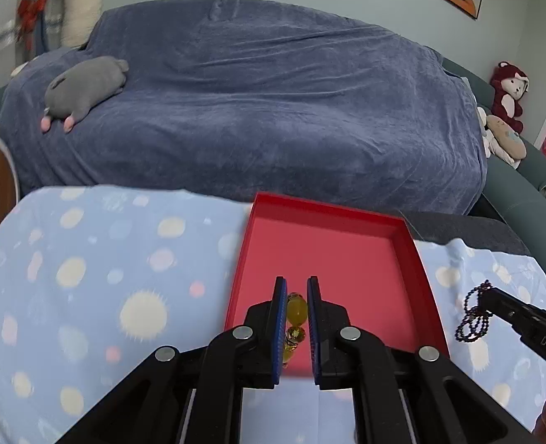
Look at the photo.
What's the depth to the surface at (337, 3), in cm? 106.7 cm
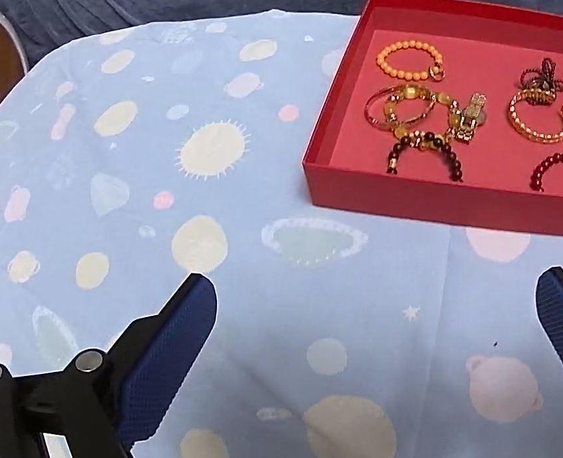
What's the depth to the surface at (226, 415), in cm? 23.3 cm
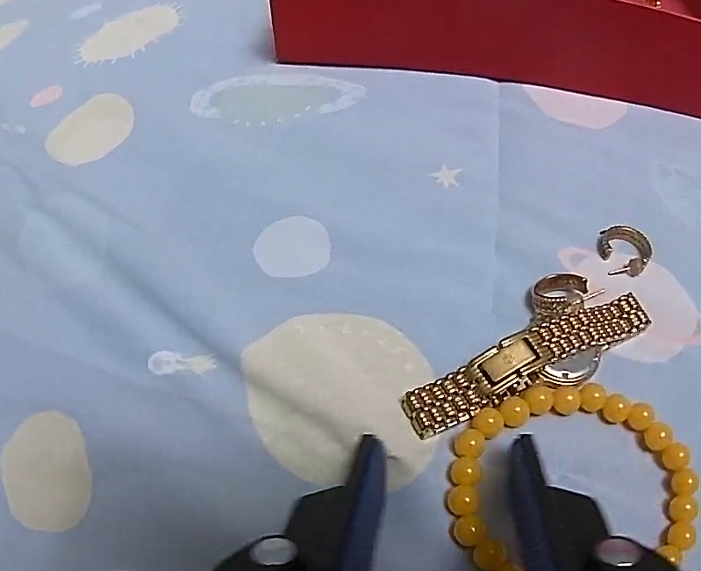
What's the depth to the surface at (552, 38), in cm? 19.5 cm
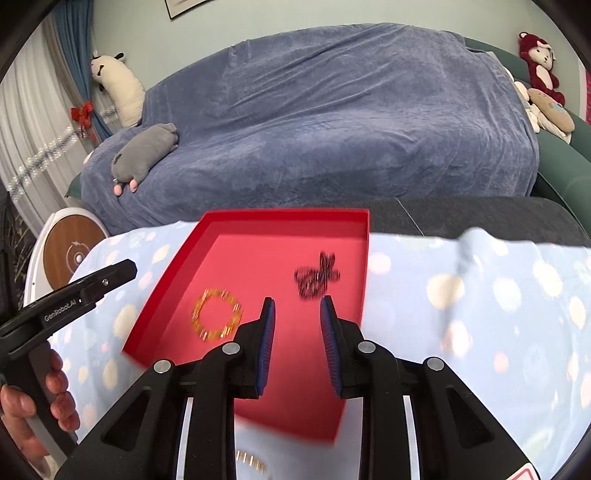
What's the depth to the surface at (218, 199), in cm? 82.4 cm
